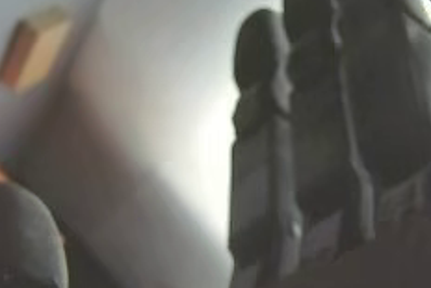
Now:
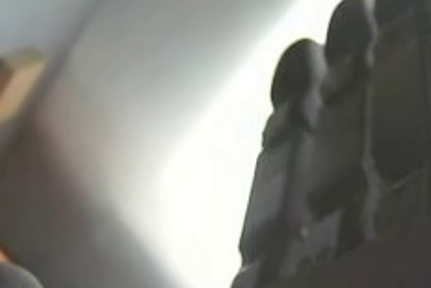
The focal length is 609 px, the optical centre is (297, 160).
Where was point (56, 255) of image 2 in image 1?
[101, 217]
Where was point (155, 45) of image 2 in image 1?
out of view
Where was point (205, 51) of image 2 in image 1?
[236, 1]
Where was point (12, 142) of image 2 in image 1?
[49, 105]
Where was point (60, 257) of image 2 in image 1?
[105, 219]
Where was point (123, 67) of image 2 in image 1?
[153, 23]
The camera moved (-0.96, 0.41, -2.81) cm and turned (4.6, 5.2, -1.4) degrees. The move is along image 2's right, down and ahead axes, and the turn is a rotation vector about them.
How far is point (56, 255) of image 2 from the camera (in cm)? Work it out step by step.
Match in image 1: (101, 217)
Lens distortion: small
Without the rotation = (101, 217) rotated by (-4.6, -5.2, 1.4) degrees = (33, 264)
Shift in x = 33 - 56 = -23 px
Pixels from centre = 33 - 297 = -264 px
Depth = (focal length * move right - pixels from centre * move ahead) / shift = (609 * (-0.96) - (-264) * (-2.81)) / (-23) = (-584.64 - 741.84) / (-23) = -1326.48 / (-23) = 57.7 cm
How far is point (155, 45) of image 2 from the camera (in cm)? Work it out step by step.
Match in image 1: out of view, so can't triangulate
Depth by eye ~ 44.8 cm
